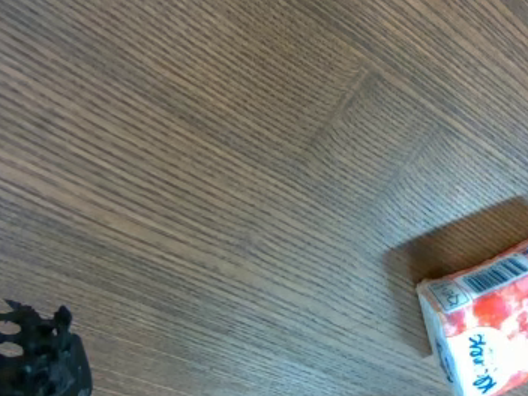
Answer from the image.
### What is the forward (approach-axis) distance from the jaw tips to the red carton seen at (513, 315), in cm?
About 8.2 cm, forward only.

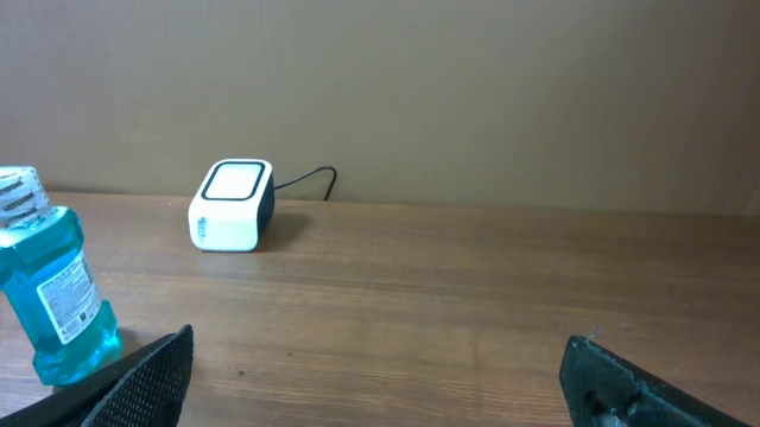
### What is the forward (approach-axis) distance from the jaw tips to the blue bottle, in cm?
About 15.8 cm, forward only.

